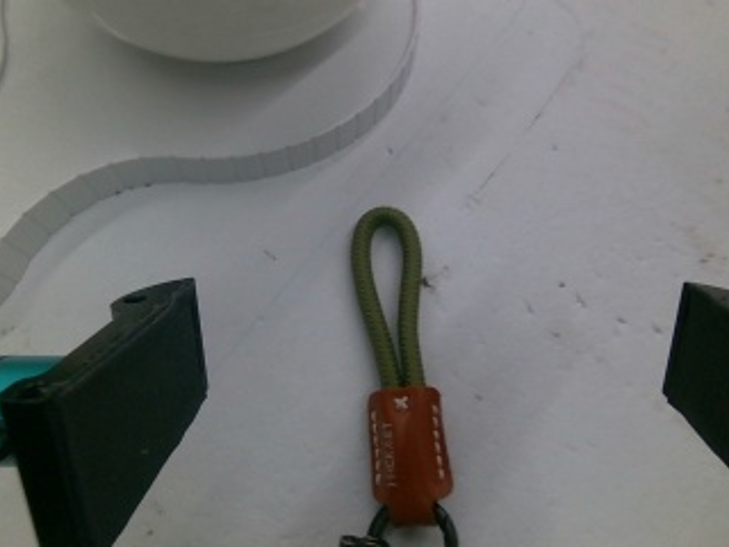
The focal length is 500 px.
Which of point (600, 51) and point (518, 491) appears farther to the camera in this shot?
point (600, 51)

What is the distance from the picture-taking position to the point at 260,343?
168mm

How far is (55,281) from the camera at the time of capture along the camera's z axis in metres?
0.172

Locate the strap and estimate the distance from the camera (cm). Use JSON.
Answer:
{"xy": [399, 377], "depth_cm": 16.3}

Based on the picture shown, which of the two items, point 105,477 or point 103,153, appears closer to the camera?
point 105,477

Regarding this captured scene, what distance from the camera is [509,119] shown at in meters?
0.211

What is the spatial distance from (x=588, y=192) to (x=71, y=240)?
0.649ft

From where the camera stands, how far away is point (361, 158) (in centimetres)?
19.8

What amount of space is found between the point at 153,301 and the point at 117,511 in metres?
0.033

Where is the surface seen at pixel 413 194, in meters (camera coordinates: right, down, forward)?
(0.019, -0.031, 0.194)

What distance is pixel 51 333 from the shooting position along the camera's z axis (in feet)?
0.541

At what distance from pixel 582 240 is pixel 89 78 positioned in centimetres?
19.7

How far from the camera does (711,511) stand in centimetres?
15.7

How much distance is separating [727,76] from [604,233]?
0.119m

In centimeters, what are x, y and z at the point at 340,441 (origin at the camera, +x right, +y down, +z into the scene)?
(-0.7, 5.4, 15.8)

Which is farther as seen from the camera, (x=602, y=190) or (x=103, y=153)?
(x=602, y=190)

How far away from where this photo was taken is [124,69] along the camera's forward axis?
0.189 m

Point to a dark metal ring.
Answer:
[411, 532]

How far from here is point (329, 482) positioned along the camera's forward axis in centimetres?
15.4
